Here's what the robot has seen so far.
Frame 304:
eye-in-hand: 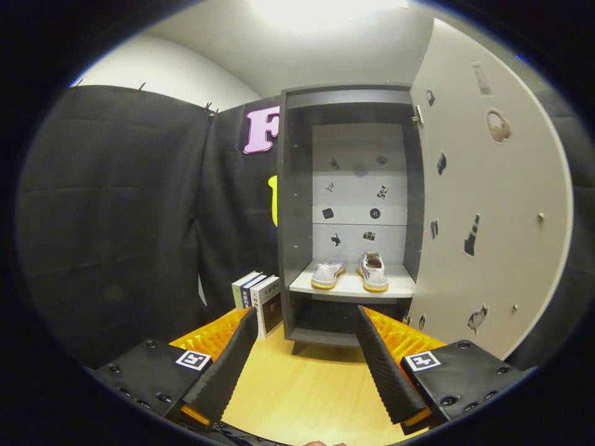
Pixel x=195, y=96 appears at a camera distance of 1125mm.
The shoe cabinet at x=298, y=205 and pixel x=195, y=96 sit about 1460mm from each other.
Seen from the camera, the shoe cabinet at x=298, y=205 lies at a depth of 591mm.
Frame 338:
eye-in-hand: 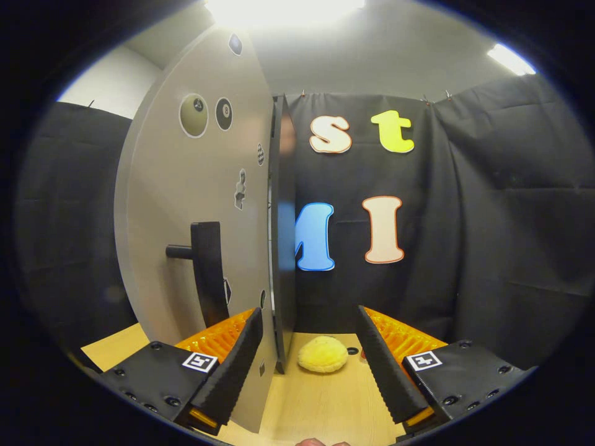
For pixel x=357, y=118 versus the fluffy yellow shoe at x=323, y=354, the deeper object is pixel x=357, y=118.
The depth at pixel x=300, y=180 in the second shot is 802mm.
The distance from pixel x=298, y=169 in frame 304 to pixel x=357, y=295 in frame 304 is 429mm.
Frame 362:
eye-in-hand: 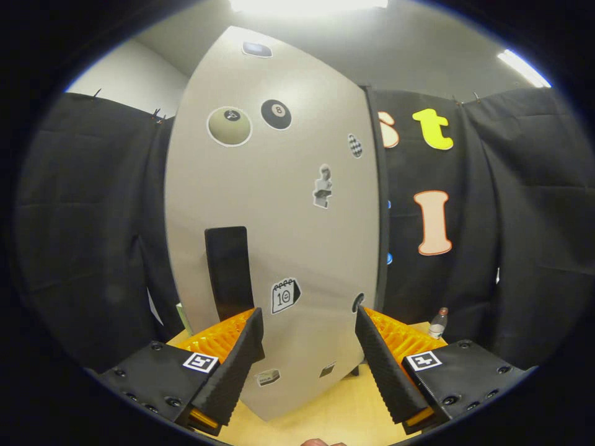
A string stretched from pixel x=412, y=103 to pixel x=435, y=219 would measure 664mm.
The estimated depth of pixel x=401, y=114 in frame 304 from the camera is 457mm.
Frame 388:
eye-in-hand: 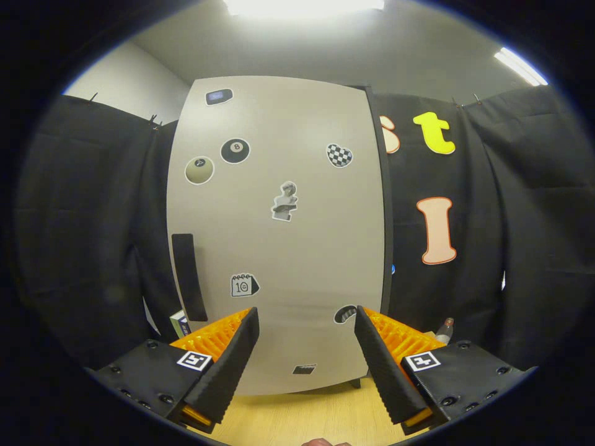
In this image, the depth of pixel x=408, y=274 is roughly 675mm.
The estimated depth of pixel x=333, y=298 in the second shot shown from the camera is 770mm.
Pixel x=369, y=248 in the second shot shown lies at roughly 756mm from the camera.
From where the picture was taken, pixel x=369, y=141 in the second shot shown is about 770mm away.
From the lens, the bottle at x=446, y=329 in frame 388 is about 417mm away.
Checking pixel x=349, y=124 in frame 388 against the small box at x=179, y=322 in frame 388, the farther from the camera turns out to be the small box at x=179, y=322 in frame 388.
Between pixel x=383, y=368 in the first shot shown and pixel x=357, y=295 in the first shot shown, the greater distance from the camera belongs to pixel x=357, y=295 in the first shot shown.
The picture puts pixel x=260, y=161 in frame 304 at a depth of 905mm.
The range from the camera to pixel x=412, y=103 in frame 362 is 698mm.
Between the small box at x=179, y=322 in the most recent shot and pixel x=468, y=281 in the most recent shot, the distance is 1108mm.
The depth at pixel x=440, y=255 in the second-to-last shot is 692mm.
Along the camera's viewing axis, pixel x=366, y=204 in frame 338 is 764mm out.
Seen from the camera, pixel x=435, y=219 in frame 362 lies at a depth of 697mm.
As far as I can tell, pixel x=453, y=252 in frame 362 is 679mm from the camera.
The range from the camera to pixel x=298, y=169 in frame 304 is 588mm.
